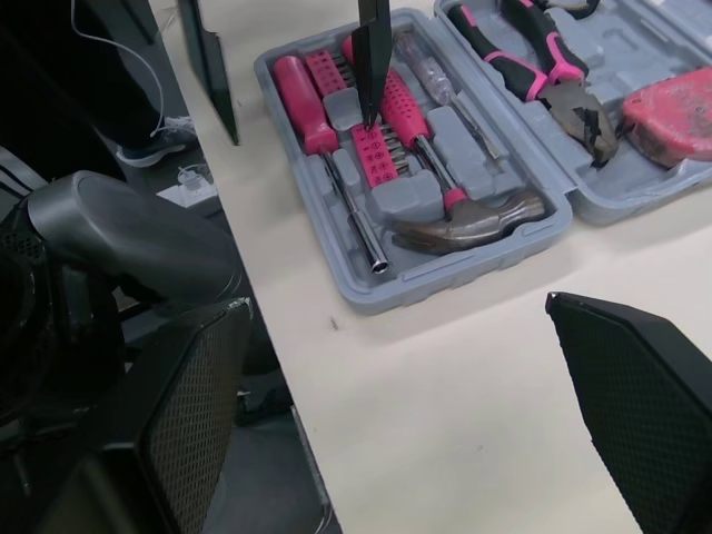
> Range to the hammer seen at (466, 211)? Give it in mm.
roughly 216 mm
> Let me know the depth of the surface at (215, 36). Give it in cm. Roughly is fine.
roughly 20 cm
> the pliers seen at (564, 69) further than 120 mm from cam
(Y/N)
Y
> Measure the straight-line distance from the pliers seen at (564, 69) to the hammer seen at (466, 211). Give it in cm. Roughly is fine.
roughly 12 cm
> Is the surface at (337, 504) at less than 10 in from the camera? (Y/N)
Y
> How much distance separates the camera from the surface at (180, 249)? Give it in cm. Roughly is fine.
roughly 38 cm
